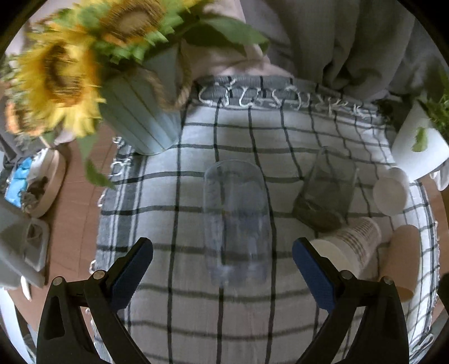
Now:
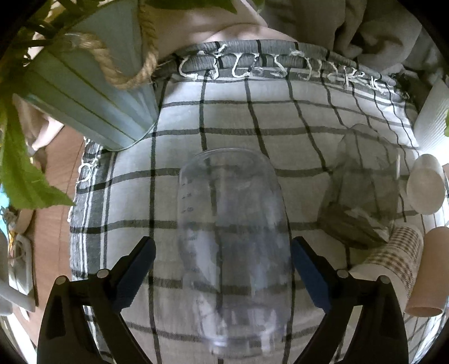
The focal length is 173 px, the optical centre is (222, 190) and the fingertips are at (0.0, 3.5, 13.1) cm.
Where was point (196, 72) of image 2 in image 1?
[211, 99]
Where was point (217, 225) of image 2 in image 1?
[224, 210]
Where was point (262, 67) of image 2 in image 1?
[262, 98]
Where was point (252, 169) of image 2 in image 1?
[249, 175]
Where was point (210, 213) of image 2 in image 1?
[220, 203]
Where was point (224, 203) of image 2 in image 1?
[230, 195]
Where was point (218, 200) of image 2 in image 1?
[226, 194]
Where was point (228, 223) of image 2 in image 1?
[231, 210]
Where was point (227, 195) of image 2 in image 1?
[231, 190]
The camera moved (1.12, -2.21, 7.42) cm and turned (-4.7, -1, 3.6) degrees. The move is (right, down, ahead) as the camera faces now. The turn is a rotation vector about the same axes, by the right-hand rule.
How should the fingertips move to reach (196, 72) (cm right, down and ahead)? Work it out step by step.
In image 1: (211, 99)
Lens distortion: too large to triangulate
Estimated depth ≈ 21.4 cm
Right of the camera ≈ -3.9 cm
Down from the camera ≈ -17.9 cm
From the fingertips = (right, down, depth) - fingertips = (-3.9, -17.9, 21.4) - (0.0, 3.5, 13.1) = (-3.9, -21.4, 8.3) cm
Is that point where the fingertips would close? no
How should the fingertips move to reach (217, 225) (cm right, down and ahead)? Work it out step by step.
In image 1: (224, 210)
Lens distortion: small
Corrected for the turn = (224, 210) rotated by (4.7, 1, -3.6) degrees = (228, 195)
Parallax in y = 195 - 225 = -30 px
Pixels from centre = 195 - 190 = 5 px
Depth = (focal length × move down - pixels from centre × move ahead) / parallax = (173 × (-2.21) - 5 × 7.42) / (-30) = (-382.33 - 37.1) / (-30) = -419.43 / (-30) = 14.0 cm
Right of the camera = (x - centre x) × depth / focal length = (217 - 222) × 14.0 / 173 = -0.4 cm
Down from the camera = (y - centre y) × depth / focal length = (225 - 190) × 14.0 / 173 = 2.8 cm
From the fingertips = (right, down, depth) - fingertips = (-0.4, 2.8, 14.0) - (0.0, 3.5, 13.1) = (-0.4, -0.7, 0.9) cm
Is that point where the fingertips would close? maybe
